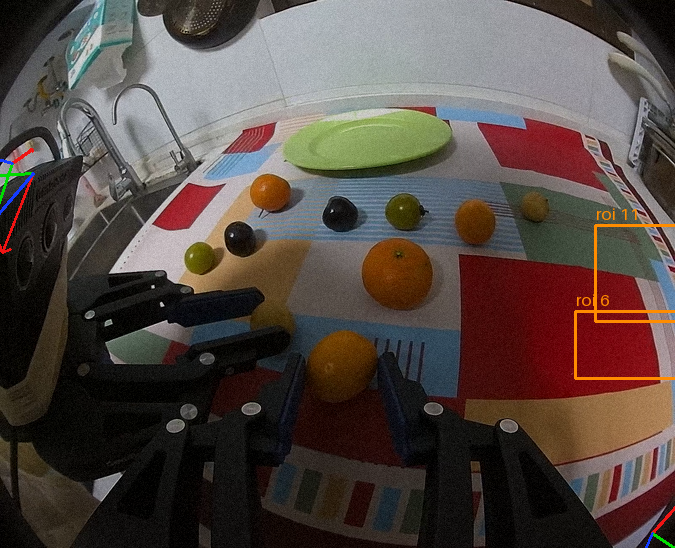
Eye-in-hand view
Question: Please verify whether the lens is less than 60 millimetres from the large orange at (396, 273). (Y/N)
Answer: N

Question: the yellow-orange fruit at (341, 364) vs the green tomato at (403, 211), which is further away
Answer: green tomato

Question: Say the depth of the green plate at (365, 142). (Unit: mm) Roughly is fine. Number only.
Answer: 297

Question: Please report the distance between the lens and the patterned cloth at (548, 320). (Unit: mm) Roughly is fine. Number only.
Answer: 125

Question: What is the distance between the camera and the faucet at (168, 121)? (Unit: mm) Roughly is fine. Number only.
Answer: 351

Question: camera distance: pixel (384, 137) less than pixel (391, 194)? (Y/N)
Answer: N

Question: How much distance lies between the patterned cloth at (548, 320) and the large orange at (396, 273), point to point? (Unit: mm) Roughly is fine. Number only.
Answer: 106

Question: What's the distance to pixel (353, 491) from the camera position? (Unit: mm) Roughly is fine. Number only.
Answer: 98

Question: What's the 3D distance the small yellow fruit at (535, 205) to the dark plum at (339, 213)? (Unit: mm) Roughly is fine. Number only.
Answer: 162

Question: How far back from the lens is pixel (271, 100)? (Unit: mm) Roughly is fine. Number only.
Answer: 392

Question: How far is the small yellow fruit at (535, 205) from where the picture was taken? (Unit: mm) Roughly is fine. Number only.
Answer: 160

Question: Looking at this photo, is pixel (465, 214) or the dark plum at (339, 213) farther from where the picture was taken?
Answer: dark plum at (339, 213)

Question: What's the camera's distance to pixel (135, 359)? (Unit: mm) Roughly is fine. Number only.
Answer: 170

